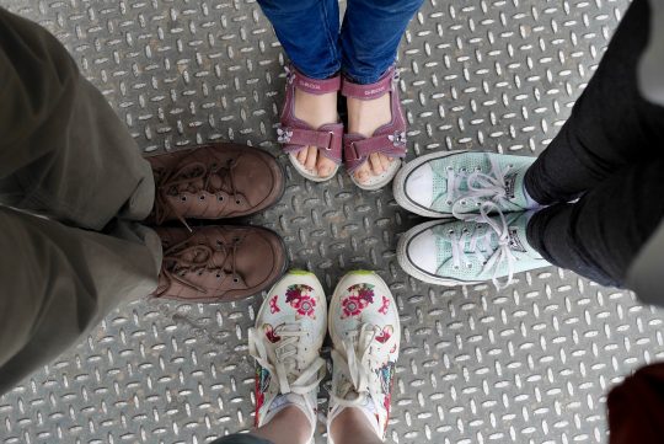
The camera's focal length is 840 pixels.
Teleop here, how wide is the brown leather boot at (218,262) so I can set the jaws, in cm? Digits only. 10.4
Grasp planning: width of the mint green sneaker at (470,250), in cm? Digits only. 9.4
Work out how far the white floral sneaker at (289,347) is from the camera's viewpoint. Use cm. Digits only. 119.3
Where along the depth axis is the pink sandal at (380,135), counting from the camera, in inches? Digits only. 46.5
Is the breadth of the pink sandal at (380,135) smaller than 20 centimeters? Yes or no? yes
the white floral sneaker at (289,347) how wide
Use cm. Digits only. 10.0
